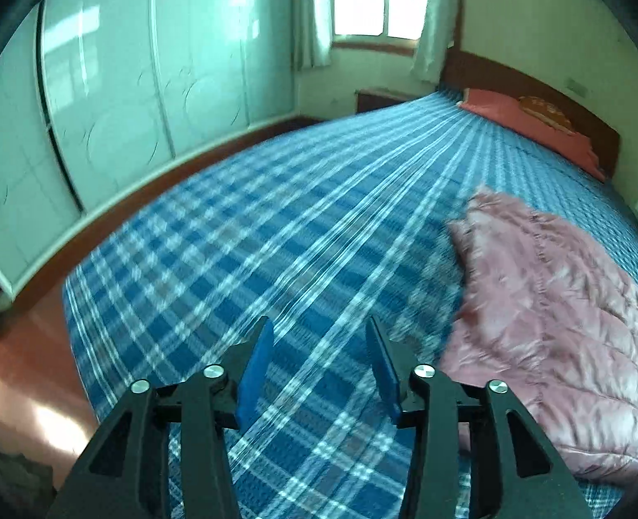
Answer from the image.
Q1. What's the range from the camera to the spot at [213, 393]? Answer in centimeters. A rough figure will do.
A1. Close to 7 centimeters.

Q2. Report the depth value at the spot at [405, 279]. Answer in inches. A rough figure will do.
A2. Depth: 10 inches.

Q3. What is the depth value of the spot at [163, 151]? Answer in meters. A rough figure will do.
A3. About 1.36 meters from the camera.

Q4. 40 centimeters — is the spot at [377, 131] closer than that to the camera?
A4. No.

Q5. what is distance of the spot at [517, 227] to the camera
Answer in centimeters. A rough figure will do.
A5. Its depth is about 25 centimeters.

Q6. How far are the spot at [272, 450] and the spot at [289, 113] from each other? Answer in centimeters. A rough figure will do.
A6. About 237 centimeters.

